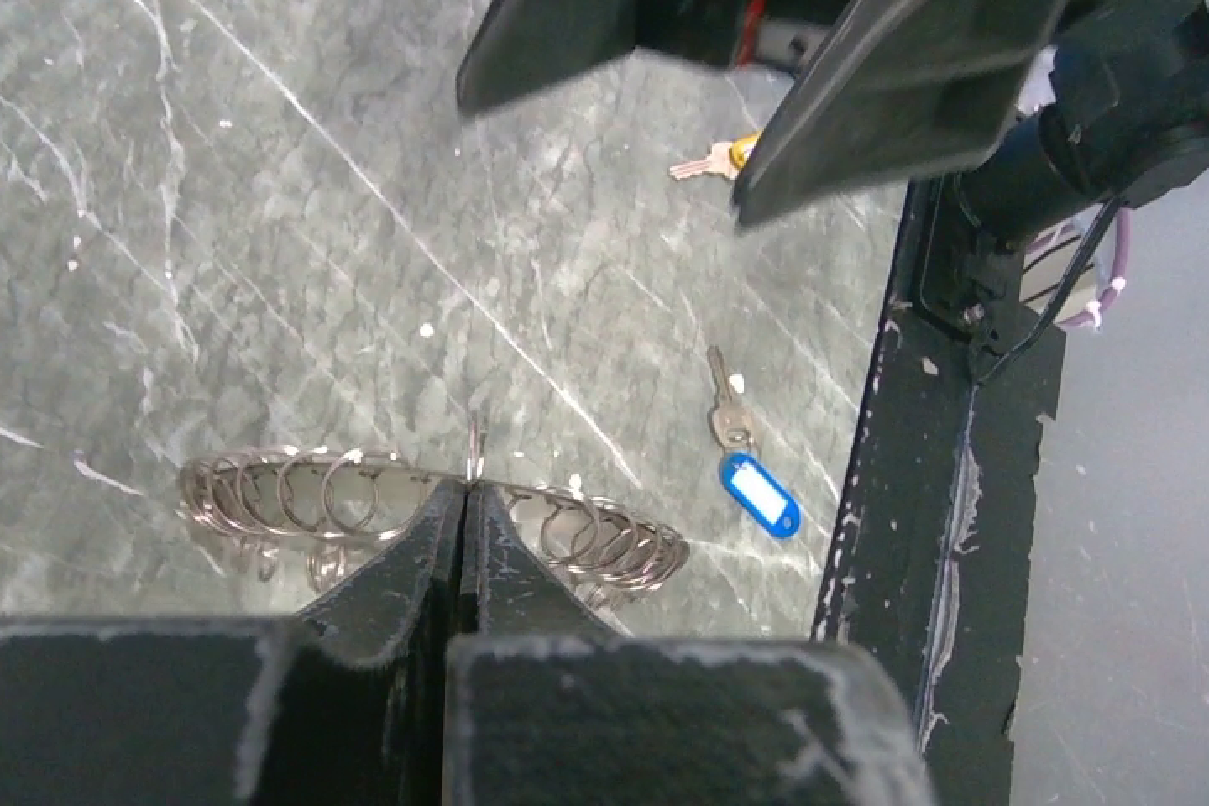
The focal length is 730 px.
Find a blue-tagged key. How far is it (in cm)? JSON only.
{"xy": [746, 479], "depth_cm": 34.9}
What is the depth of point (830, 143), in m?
0.153
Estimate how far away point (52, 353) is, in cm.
27.7
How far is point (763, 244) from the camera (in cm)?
40.0
